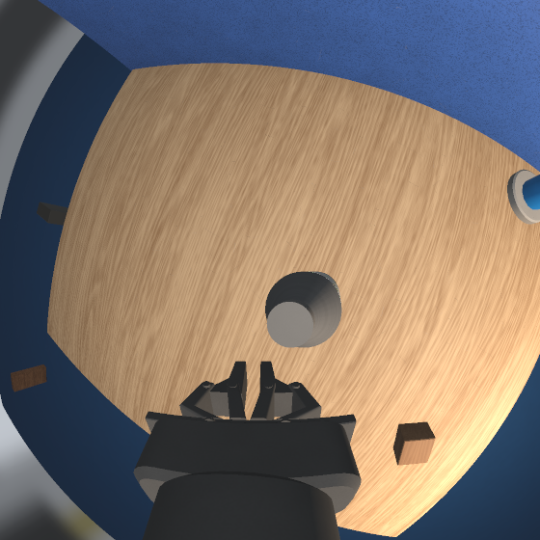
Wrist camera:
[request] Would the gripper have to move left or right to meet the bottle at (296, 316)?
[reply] right
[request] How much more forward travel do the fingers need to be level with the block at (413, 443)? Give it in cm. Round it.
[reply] 6 cm
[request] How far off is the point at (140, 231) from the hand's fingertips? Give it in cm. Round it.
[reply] 39 cm
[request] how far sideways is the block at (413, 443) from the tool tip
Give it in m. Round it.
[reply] right: 0.22 m
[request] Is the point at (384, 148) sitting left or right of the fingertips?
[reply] right
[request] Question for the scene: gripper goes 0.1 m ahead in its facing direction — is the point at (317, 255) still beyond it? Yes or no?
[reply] yes
